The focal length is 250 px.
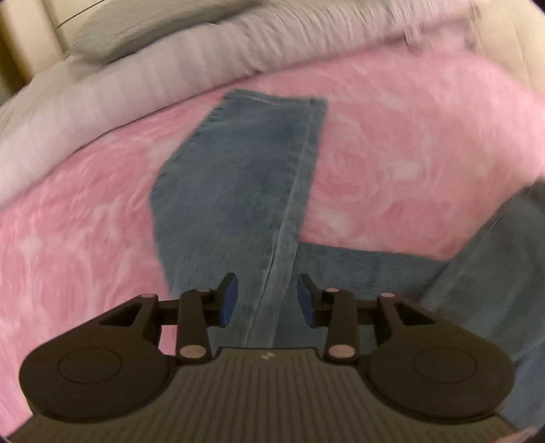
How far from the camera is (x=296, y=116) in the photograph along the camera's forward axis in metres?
0.296

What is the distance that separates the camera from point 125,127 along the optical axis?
0.322 m

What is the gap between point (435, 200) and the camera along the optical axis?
0.225 metres

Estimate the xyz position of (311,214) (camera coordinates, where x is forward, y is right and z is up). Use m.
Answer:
(0.228, 0.035, 0.011)

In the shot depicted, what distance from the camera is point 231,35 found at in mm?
286

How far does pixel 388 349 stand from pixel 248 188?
0.685ft

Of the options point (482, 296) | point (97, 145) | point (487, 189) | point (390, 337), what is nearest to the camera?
point (390, 337)

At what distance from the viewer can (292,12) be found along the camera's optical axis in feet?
0.966

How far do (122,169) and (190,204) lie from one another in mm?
122

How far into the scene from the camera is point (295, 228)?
0.220 meters

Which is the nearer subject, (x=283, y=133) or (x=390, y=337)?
(x=390, y=337)

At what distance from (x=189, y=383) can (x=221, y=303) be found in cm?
5.4

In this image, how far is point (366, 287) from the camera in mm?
188

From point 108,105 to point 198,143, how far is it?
16.9cm

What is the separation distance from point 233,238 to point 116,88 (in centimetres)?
28.9

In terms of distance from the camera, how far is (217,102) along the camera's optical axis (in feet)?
1.072

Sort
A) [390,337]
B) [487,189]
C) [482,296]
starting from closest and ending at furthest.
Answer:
[390,337], [482,296], [487,189]

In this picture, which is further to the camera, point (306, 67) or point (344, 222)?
point (306, 67)

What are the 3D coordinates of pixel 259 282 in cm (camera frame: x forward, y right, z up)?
(19.8, -1.0, -4.3)

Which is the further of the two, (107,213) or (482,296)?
(107,213)

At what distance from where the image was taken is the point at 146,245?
8.87 inches

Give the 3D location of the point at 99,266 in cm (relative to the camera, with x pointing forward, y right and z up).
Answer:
(21.7, -17.3, -4.0)

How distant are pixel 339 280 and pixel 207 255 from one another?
0.111m
